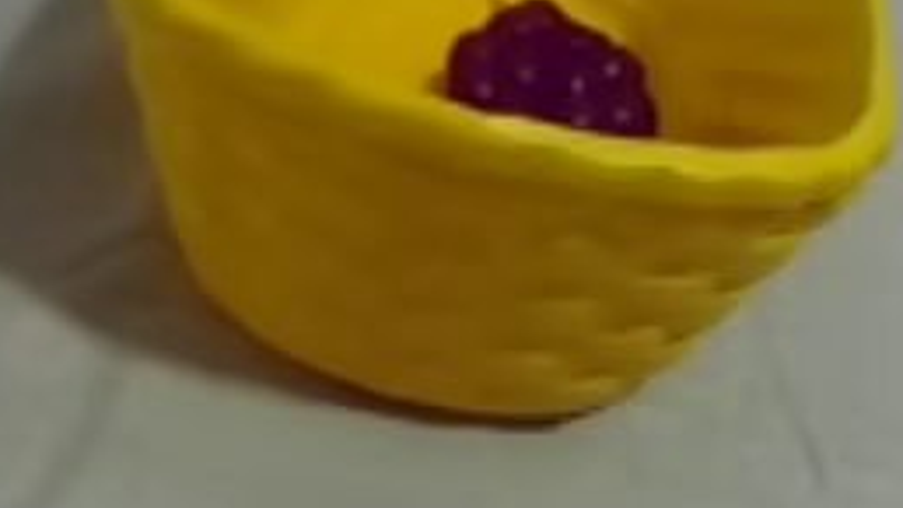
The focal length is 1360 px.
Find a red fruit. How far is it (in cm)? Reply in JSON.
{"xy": [537, 64], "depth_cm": 37.3}
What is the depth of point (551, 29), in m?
0.384
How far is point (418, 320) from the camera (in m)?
0.318
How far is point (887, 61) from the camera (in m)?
0.306
